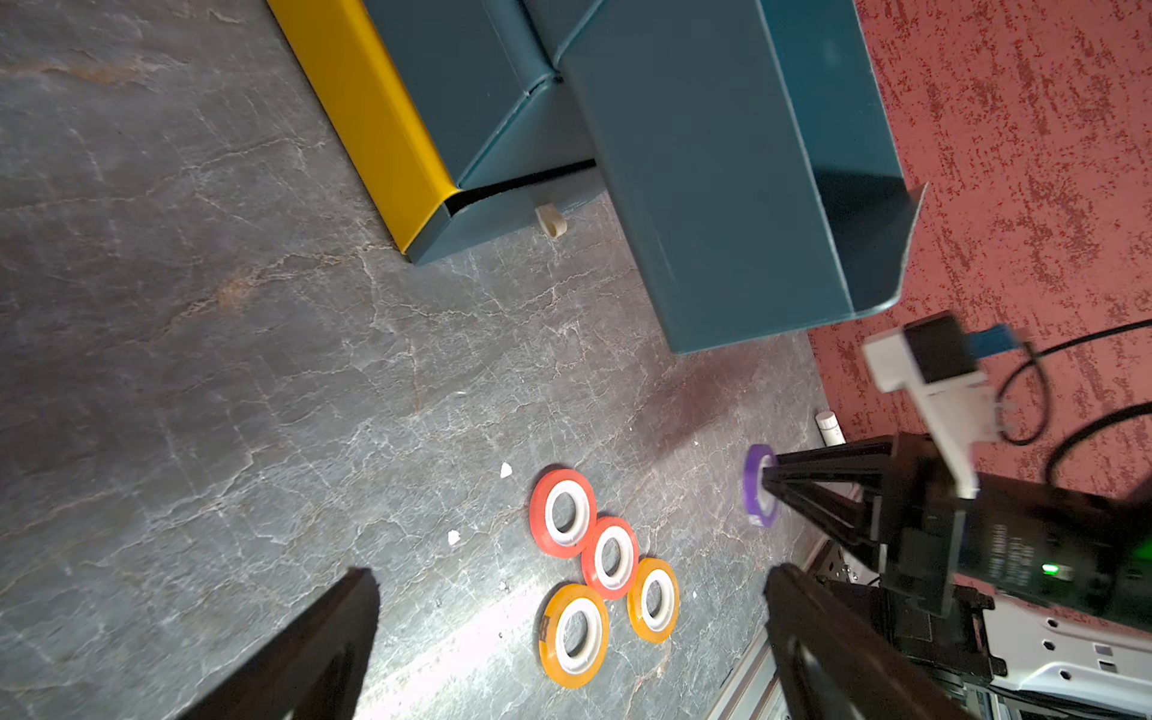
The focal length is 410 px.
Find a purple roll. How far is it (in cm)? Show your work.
Pixel: (762, 506)
Endpoints: (758, 444), (762, 526)
Apparent size = √((762 - 758)² + (526 - 444)²) = 82 px
True size ≈ 5.7 cm
Distance from the camera = focal length × true size / apparent size = 410 × 5.7 / 82 = 28.5 cm
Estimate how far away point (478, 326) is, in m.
0.273
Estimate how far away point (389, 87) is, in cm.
18.7
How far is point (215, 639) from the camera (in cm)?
16.4
